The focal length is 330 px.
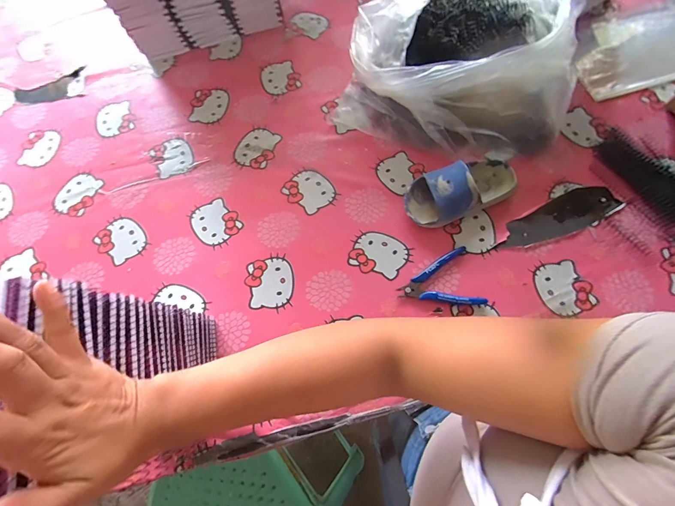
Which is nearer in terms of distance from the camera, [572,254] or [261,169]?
[572,254]

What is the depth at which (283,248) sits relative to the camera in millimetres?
529

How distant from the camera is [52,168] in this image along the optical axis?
60.6 cm

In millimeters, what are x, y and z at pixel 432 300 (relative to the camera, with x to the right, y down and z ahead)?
(137, 69, 482)

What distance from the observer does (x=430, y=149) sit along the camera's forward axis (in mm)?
551

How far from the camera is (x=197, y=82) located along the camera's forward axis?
650mm

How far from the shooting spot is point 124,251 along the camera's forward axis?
54.4 centimetres

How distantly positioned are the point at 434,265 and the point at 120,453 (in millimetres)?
411

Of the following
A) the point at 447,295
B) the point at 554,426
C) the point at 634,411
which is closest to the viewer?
the point at 634,411

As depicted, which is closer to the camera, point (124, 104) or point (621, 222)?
point (621, 222)

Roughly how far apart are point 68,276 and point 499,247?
2.210 feet

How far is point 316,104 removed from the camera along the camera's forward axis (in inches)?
24.44

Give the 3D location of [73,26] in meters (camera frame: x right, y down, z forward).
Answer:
(-0.573, -0.493, 0.725)

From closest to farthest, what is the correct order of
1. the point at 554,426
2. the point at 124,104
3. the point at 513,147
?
the point at 554,426
the point at 513,147
the point at 124,104

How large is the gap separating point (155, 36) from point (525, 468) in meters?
0.834

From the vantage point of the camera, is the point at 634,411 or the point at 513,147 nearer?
the point at 634,411

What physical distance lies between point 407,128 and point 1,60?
85.8cm

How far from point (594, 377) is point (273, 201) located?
0.481 metres

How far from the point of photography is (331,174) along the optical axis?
0.569 m

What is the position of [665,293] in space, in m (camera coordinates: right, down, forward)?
(0.454, 0.056, 0.462)

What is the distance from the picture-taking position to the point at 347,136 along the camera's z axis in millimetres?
589

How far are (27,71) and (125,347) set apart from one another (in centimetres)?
74.5

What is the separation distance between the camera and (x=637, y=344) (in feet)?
0.522
